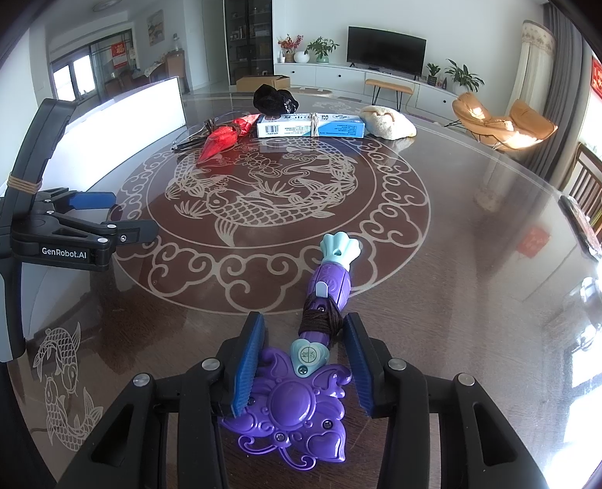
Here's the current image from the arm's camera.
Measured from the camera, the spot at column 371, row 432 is 8.4 cm away.
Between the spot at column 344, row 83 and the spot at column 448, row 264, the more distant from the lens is the spot at column 344, row 83.
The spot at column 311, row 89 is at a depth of 243.2 cm.
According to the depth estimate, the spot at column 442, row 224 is 18.3 cm from the camera.
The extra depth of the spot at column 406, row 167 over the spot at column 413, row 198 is 4.2 cm.
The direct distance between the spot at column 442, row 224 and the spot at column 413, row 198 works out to 3.8 cm.
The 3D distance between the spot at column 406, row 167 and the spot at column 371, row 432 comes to 25.7 cm.
